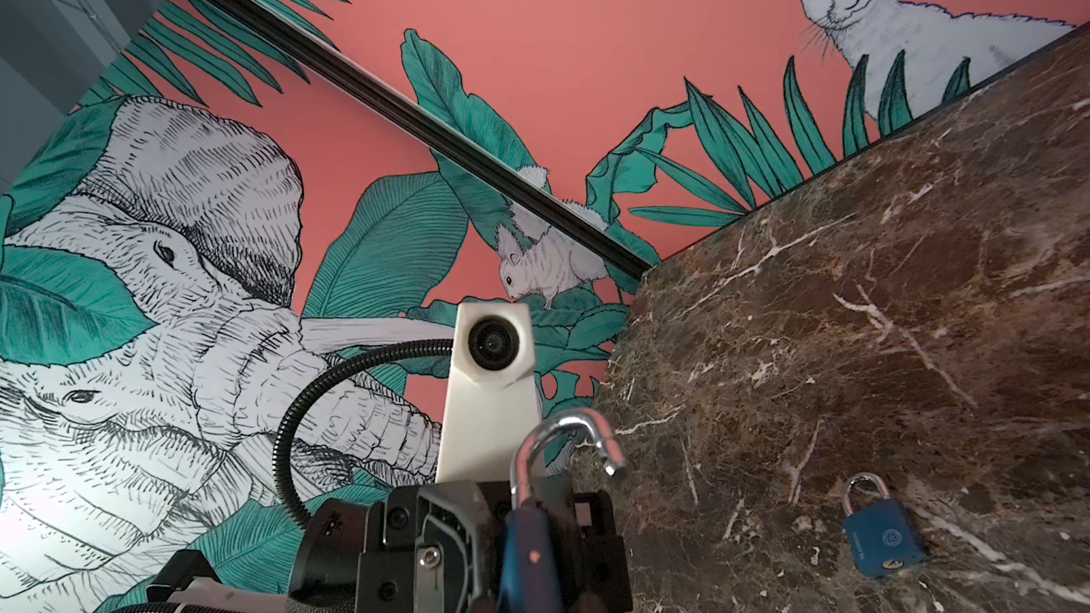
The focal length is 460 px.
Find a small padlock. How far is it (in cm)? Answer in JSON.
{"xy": [886, 545], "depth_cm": 28.2}
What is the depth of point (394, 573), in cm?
16.8
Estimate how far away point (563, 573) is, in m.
0.101
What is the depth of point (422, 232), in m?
0.835
